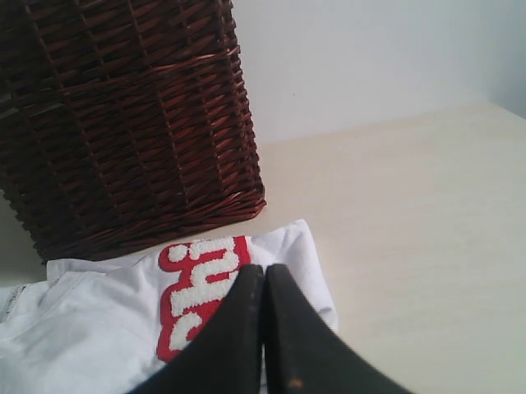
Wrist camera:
in-plane offset from the tool axis to the white cloth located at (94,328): 5.6 in left, 6.5 in down.
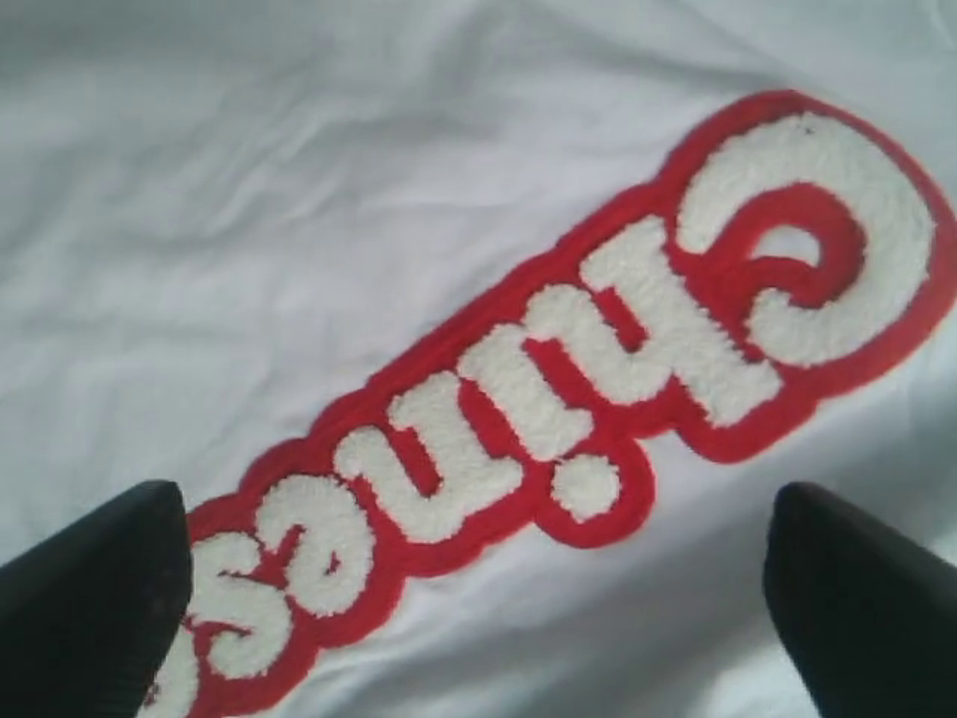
in-plane offset from the tool axis to the white T-shirt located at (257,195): 2.9 in left, 1.1 in up.
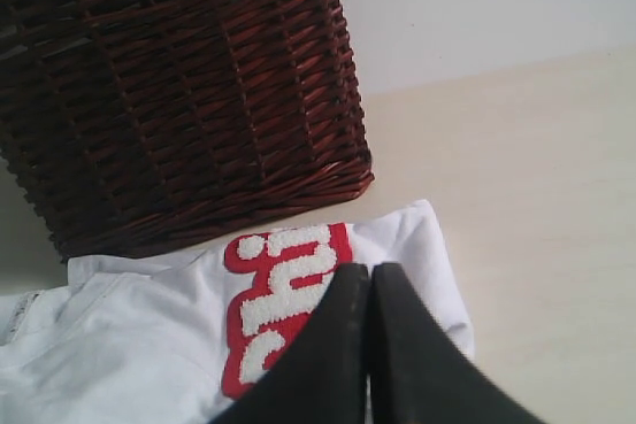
in-plane offset from the tool axis to the white cloth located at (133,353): 5.6 in left, 6.5 in down.
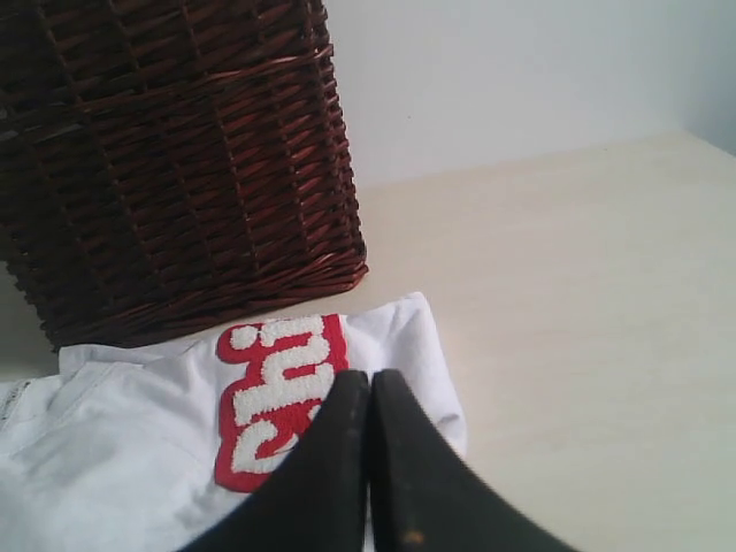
in-plane offset from the tool axis to the white cloth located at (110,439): 6.2 in left, 6.2 in down.
